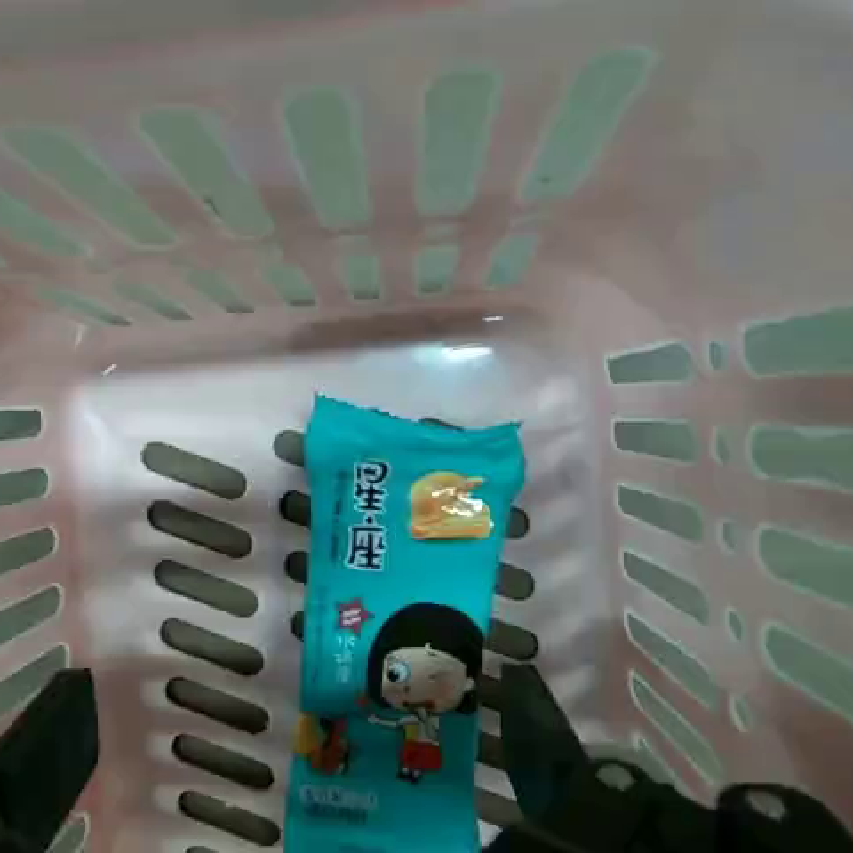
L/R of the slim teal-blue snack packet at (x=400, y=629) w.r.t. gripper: right
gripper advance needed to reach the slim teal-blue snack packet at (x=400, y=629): 0.014m
